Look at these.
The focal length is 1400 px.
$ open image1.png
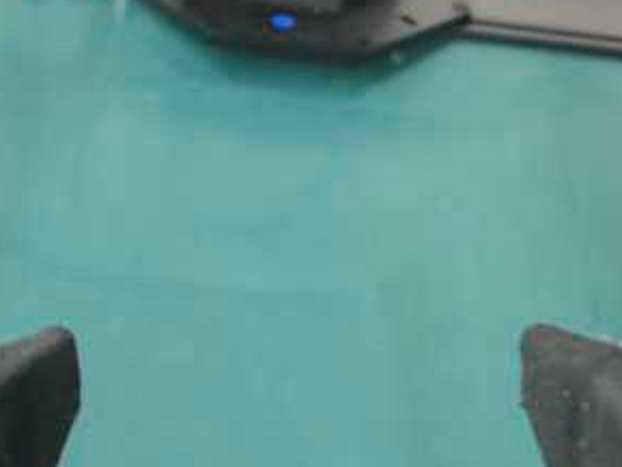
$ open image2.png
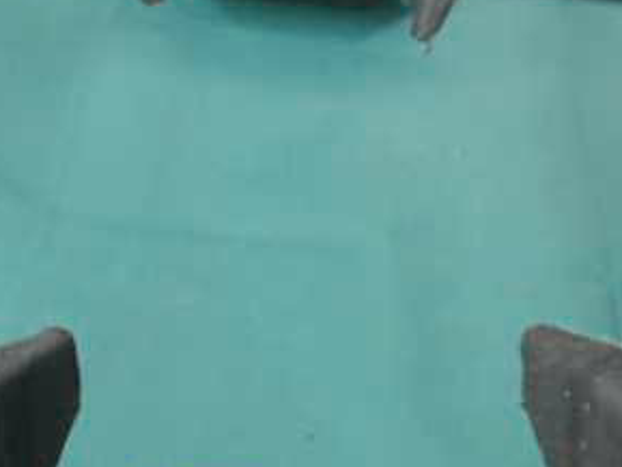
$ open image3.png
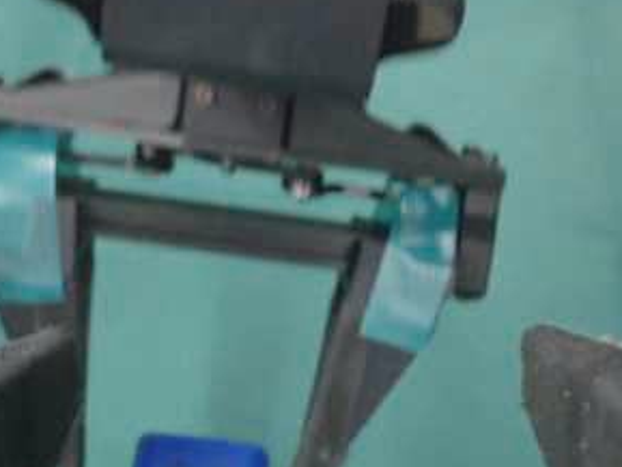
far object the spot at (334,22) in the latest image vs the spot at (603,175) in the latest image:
The spot at (603,175) in the latest image
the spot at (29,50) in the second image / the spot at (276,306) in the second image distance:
0.199 m
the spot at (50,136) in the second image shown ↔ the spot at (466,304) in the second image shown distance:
0.195 m
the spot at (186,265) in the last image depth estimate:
0.532 m
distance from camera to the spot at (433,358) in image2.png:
0.539 m
